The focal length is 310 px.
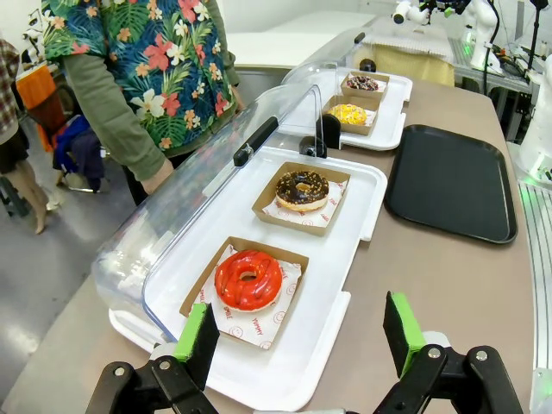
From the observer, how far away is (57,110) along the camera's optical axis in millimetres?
1972

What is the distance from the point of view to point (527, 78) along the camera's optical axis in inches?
49.51

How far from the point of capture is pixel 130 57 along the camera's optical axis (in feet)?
1.812

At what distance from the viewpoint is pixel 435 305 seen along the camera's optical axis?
1.282ft

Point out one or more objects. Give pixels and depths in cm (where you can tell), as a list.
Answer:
- red-glazed ring donut [248, 278]
- white display tray [362, 186]: 57.2 cm

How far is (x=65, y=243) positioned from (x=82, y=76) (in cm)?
169.4

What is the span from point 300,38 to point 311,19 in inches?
23.50

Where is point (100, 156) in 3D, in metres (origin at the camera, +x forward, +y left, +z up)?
(2.020, 1.285, 0.404)

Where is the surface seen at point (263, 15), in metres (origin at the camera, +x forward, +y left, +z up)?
(2.253, 0.103, 1.631)

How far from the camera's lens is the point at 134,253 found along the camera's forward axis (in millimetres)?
285

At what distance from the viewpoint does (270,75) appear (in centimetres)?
122.3

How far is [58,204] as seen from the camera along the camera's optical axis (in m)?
1.995

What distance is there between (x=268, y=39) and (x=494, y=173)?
1.336 meters

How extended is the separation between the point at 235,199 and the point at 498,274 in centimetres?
48.3

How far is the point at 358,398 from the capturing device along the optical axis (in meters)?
0.319

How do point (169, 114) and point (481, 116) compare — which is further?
point (481, 116)

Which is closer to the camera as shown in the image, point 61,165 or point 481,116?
point 481,116

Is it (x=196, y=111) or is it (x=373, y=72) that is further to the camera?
(x=373, y=72)
